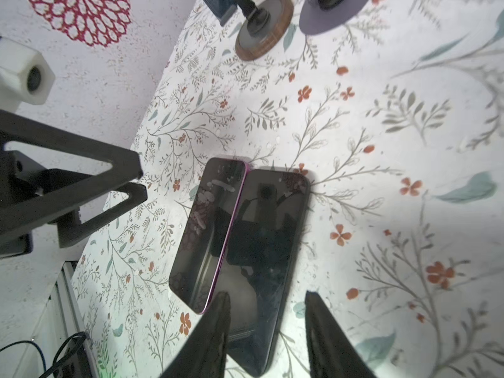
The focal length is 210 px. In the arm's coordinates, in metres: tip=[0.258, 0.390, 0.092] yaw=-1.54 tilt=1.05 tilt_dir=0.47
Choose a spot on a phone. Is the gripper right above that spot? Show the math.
Phone: at (196, 265)
Where the gripper would land: (326, 298)
Error right in the picture ≈ -0.131 m
Error up in the picture ≈ 0.027 m
Picture right, in the arm's axes = (cos(yaw), sin(yaw)) = (cos(-1.54), sin(-1.54)) = (0.031, -1.000)
Picture up, in the arm's axes = (-sin(yaw), cos(yaw)) = (1.000, 0.031)
Move = error right * picture right + error up * picture up = -0.131 * (0.031, -1.000) + 0.027 * (1.000, 0.031) = (0.023, 0.132) m
Goal = tip + move = (0.258, 0.390) + (0.023, 0.132) = (0.281, 0.522) m
Length of the move = sqrt(0.023^2 + 0.132^2) = 0.134 m
Lined up (within 0.02 m)? 0.134 >= 0.02, so no
